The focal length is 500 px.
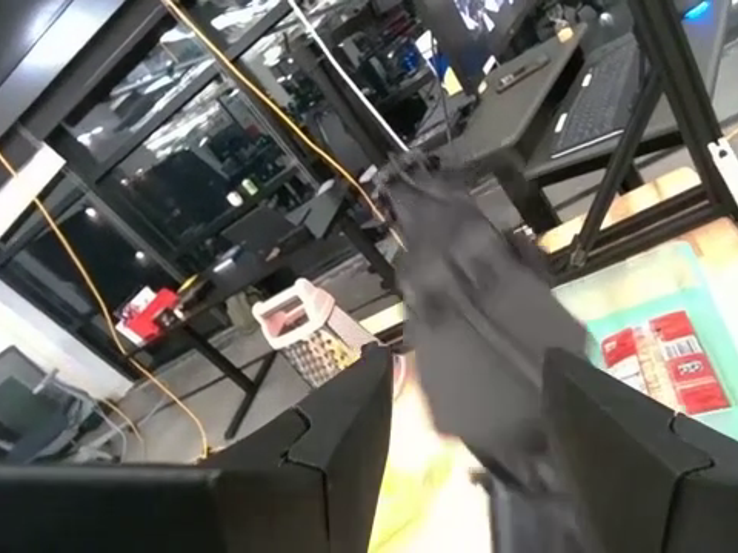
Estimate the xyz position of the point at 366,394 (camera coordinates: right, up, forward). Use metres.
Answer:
(0.000, -0.019, 0.080)

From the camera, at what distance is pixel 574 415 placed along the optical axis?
0.083m

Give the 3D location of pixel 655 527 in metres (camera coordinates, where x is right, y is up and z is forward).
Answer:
(0.037, -0.032, 0.059)

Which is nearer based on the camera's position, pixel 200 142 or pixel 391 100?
pixel 391 100

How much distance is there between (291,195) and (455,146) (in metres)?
2.789

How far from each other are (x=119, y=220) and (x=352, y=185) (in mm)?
2374

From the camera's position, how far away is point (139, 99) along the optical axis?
12.063 feet

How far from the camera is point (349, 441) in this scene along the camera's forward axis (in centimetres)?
6.7

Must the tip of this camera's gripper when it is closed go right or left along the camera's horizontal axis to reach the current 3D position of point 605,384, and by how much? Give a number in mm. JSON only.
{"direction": "right", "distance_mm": 19}

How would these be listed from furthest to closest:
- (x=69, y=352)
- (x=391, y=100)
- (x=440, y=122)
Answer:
(x=69, y=352), (x=391, y=100), (x=440, y=122)

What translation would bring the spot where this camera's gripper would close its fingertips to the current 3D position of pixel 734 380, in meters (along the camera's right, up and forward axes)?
(0.338, -0.082, 0.344)

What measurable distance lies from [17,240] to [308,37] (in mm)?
4180

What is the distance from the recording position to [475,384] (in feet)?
0.554

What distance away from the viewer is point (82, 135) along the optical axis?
385.9cm

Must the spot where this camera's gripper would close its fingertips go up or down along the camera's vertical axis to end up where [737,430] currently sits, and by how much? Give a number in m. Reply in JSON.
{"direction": "down", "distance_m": 0.120}

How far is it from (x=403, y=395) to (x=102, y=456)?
402.0cm

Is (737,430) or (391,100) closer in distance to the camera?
(737,430)

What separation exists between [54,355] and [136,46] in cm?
271.4

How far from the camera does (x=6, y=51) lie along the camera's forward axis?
3.439 metres

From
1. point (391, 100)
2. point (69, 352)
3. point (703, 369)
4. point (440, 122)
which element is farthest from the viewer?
point (69, 352)

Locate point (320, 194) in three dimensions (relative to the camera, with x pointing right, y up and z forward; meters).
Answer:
(-0.253, 0.445, 2.740)

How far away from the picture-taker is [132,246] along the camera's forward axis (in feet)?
13.788

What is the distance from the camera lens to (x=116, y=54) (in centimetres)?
346.5

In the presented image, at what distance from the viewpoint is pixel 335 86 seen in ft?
3.968

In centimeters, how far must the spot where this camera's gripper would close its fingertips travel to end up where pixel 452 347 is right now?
7.0

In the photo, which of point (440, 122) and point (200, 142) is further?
point (200, 142)

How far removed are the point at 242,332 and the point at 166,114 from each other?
1731mm
